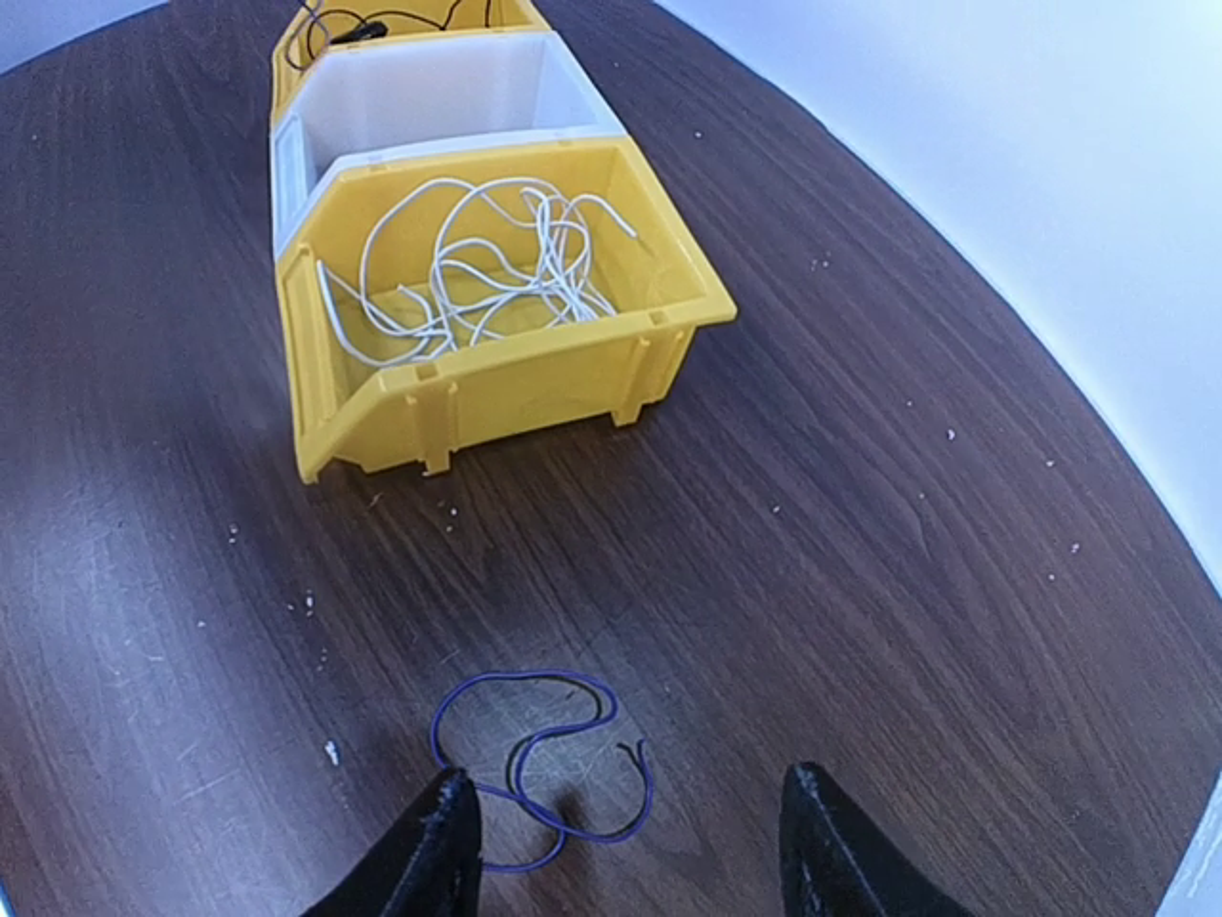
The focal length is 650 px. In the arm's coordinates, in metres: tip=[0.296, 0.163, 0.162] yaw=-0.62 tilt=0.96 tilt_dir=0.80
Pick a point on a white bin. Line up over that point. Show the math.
White bin: pixel (447, 94)
Spot straight below the gripper: (544, 800)
Offset right in the picture ~ -0.087 m
Offset up in the picture ~ 0.366 m
Picture right, in the arm's axes = (cos(yaw), sin(yaw)) = (cos(-0.62), sin(-0.62)) = (0.814, -0.581)
Picture up, in the arm's axes = (-sin(yaw), cos(yaw)) = (0.581, 0.814)
Move = offset right * picture right + offset up * picture up = -0.087 * (0.814, -0.581) + 0.366 * (0.581, 0.814) = (0.142, 0.348) m
Goal = tip + move = (0.296, 0.163) + (0.142, 0.348) = (0.438, 0.511) m
Distance to move = sqrt(0.142**2 + 0.348**2) = 0.376 m
Lined up before the move (within 0.02 m)? 0.376 >= 0.02, so no
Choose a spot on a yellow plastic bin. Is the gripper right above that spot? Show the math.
Yellow plastic bin: pixel (375, 419)
Spot straight below the gripper: (544, 800)
Offset right in the picture ~ -0.071 m
Offset up in the picture ~ 0.122 m
Picture right, in the arm's axes = (cos(yaw), sin(yaw)) = (cos(-0.62), sin(-0.62)) = (0.814, -0.581)
Picture up, in the arm's axes = (-sin(yaw), cos(yaw)) = (0.581, 0.814)
Move = offset right * picture right + offset up * picture up = -0.071 * (0.814, -0.581) + 0.122 * (0.581, 0.814) = (0.013, 0.141) m
Goal = tip + move = (0.296, 0.163) + (0.013, 0.141) = (0.309, 0.304) m
Distance to move = sqrt(0.013**2 + 0.141**2) = 0.142 m
Lined up (within 0.02 m)? 0.142 >= 0.02, so no
